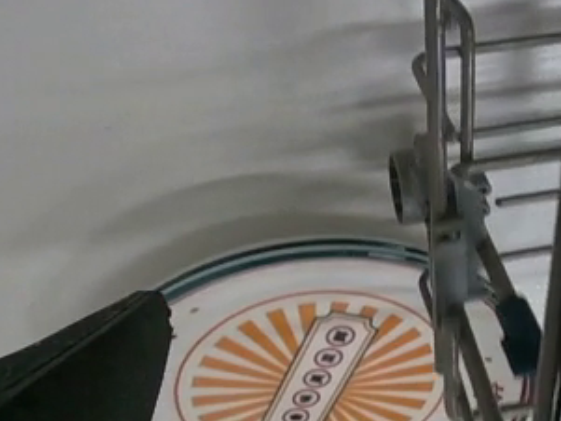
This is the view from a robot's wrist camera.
**Question:** Please report the distance between the lens and pixel <323, 136>.
**Answer:** approx. 260 millimetres

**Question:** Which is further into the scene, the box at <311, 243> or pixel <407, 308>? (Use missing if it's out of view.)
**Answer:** missing

